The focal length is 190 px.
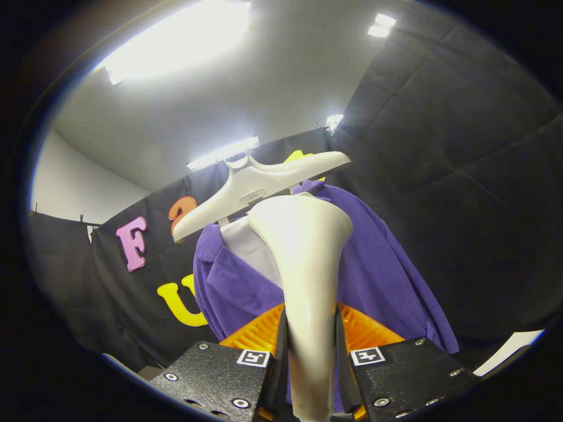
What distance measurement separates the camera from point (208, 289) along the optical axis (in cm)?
24.7

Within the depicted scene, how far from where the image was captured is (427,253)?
0.604m

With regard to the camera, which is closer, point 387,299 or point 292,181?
point 387,299

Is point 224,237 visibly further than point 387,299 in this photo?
Yes

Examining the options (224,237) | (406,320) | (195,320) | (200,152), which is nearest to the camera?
(406,320)

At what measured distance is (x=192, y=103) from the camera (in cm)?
174.7

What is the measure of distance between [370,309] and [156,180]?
3.496m

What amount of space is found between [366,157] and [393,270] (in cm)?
83.2

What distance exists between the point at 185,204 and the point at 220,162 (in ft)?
1.128

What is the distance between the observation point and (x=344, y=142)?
1.043 meters

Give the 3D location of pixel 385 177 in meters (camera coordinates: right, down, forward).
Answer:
(0.468, -0.184, 0.778)

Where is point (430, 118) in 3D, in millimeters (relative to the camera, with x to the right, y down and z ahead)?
(444, -346, 396)

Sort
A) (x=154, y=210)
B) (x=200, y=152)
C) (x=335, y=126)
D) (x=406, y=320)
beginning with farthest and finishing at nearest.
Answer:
1. (x=200, y=152)
2. (x=335, y=126)
3. (x=154, y=210)
4. (x=406, y=320)

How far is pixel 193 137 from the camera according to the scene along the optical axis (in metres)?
2.367

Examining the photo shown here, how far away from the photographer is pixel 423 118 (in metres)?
0.425

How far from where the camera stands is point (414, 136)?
505 mm

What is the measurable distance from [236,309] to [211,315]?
0.156ft

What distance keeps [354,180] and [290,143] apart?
1.655 feet

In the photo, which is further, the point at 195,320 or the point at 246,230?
the point at 195,320

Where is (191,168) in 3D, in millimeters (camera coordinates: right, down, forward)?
(-1543, -824, 2943)

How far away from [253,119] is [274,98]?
498mm

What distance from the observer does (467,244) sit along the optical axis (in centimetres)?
39.8

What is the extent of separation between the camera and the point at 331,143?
118.5cm
